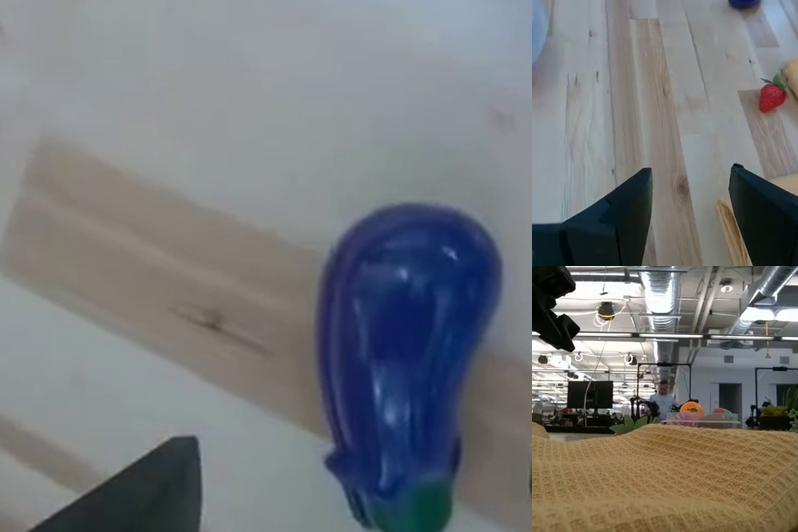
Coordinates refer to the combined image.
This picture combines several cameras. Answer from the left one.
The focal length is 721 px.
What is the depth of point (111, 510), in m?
0.08
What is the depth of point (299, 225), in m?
0.17
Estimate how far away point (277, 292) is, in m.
0.17
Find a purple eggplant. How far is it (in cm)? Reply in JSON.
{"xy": [407, 356], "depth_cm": 14.1}
